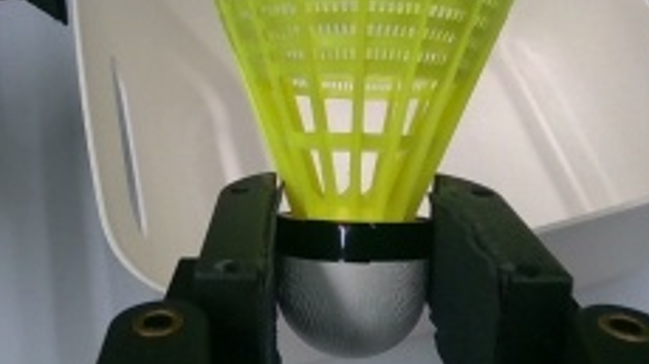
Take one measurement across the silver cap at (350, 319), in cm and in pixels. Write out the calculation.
Real size ≈ 1.5 cm
Endpoints: (350, 356), (352, 263)
Size in pixels = √((352 - 350)² + (356 - 263)²) = 93 px
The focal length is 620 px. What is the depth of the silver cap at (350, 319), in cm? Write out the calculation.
Distance = focal length · real size / size in pixels = 620 · 1.5 / 93 = 10.0 cm
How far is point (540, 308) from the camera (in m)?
0.07
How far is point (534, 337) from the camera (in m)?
0.07
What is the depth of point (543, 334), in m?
0.07
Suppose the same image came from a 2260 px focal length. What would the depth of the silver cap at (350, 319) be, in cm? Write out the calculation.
Distance = focal length · real size / size in pixels = 2260 · 1.5 / 93 = 36.5 cm
